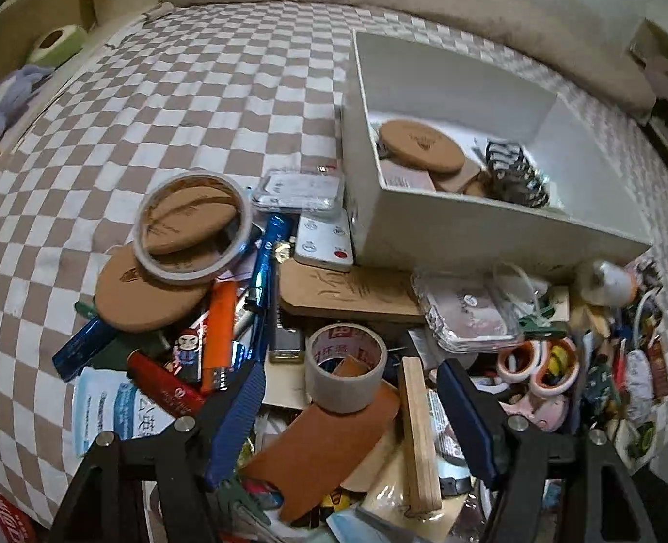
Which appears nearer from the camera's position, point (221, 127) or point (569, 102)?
point (221, 127)

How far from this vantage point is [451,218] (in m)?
0.16

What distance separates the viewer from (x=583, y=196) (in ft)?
0.92

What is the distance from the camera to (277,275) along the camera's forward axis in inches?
7.99

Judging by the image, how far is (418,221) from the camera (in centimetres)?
16.8

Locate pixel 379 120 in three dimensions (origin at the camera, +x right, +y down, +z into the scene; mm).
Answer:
(59, -202, 358)

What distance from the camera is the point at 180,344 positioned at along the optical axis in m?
0.18

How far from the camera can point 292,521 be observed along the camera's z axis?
14.1 centimetres

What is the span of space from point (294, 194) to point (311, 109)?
0.19 metres

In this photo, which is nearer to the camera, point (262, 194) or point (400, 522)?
point (400, 522)

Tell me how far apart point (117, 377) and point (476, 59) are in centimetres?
50.3

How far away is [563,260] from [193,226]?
305mm

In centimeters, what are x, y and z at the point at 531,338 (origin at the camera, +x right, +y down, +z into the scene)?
(15.1, 5.0, 18.8)

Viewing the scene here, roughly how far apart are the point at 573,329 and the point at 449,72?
0.34m

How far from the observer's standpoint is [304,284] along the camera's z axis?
0.19m

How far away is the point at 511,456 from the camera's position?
0.06 metres

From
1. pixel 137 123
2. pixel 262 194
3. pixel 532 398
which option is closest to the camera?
pixel 532 398
